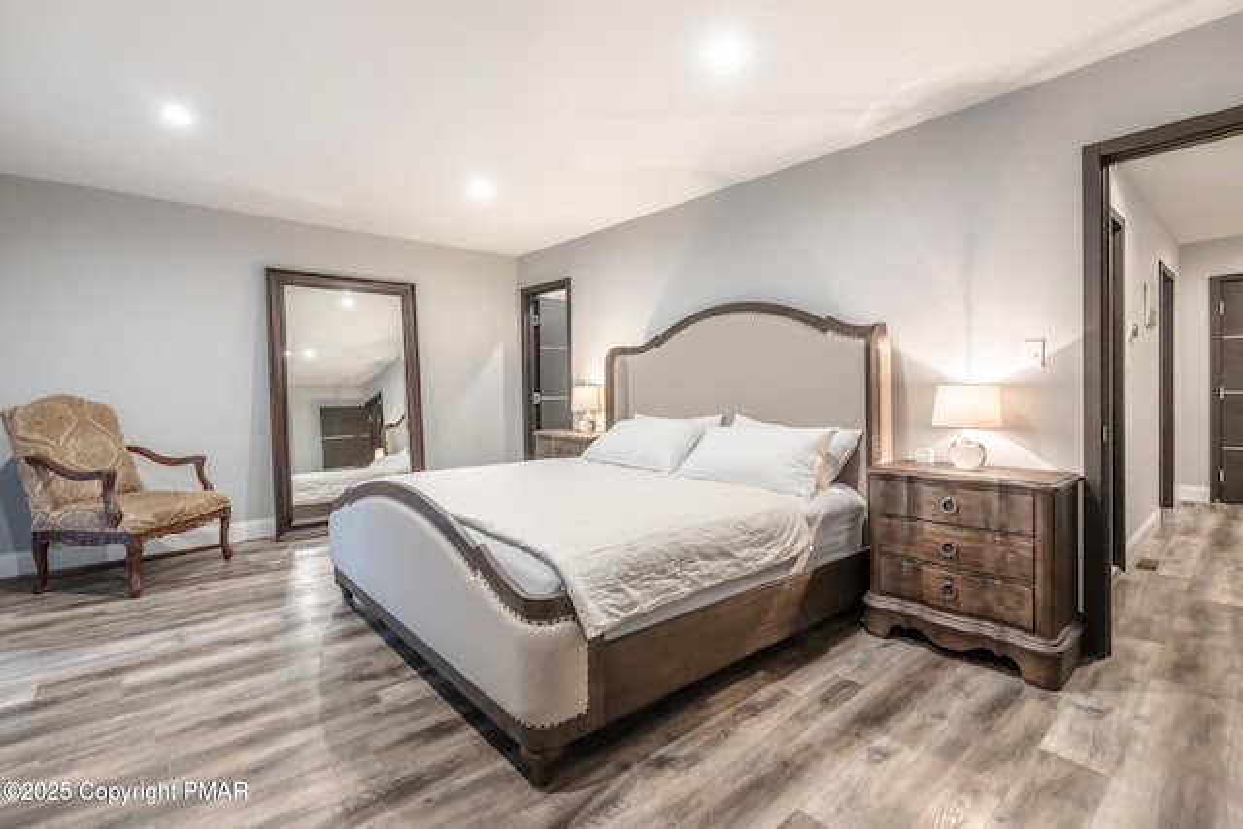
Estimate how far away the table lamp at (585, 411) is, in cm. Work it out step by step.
Edges: (587, 383), (587, 433)
Actual span: about 41.4 cm
Apparent span = 433 - 383 = 50 px
Focal length: about 610 px
Depth = focal length * actual span / apparent span = 610 * 41.4 / 50 = 505.1 cm
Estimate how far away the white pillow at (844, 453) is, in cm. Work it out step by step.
Edges: (849, 428), (827, 485)
Actual span: about 31.7 cm
Apparent span = sqrt((849 - 827)^2 + (485 - 428)^2) = 61 px
Depth = focal length * actual span / apparent span = 610 * 31.7 / 61 = 317.0 cm
